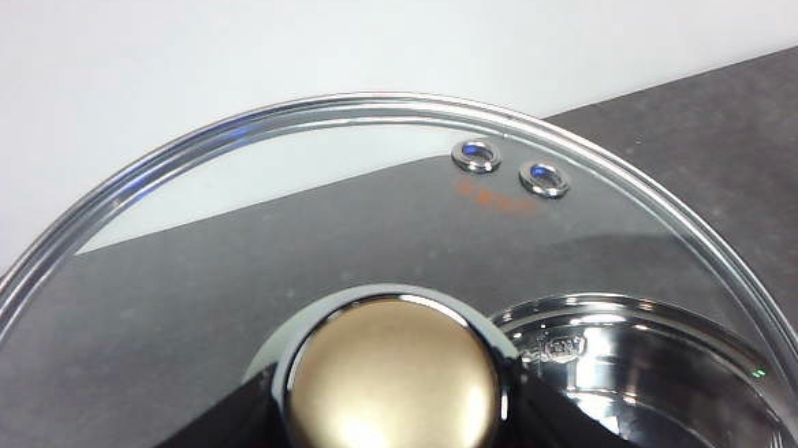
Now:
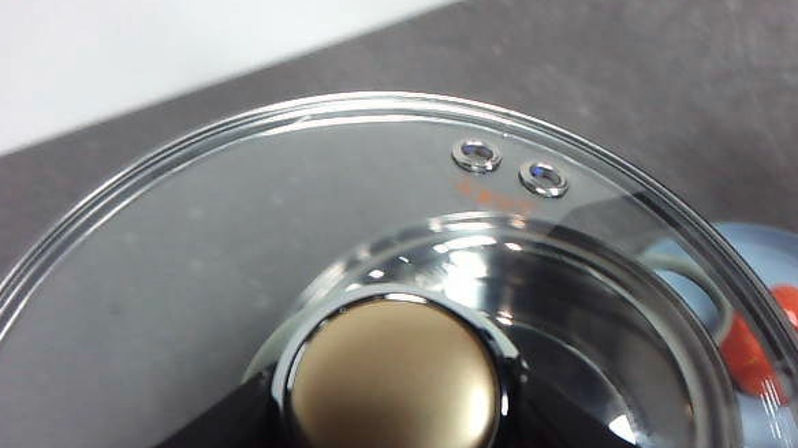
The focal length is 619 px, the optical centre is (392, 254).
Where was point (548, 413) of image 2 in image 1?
on the gripper
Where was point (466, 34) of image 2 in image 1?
[599, 135]
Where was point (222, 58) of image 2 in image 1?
[375, 146]
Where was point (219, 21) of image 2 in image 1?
hidden
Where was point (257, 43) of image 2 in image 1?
[406, 134]
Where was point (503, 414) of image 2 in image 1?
moved
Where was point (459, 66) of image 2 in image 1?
hidden
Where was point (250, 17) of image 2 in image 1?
hidden
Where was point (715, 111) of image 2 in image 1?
out of view
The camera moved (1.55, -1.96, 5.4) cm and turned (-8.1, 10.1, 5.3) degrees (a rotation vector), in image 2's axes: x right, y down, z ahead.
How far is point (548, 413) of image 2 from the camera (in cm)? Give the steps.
Match in image 1: it moves with the camera, so can't triangulate
Estimated depth ≈ 10.3 cm
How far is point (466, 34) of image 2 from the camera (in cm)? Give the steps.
Match in image 1: (599, 135)
Lens distortion: small
Corrected for the turn = (599, 135) rotated by (8.1, -10.1, -5.3) degrees = (473, 34)
Parallax in x = 473 − 466 = 7 px, too small to triangulate
Estimated depth ≈ 78.9 cm
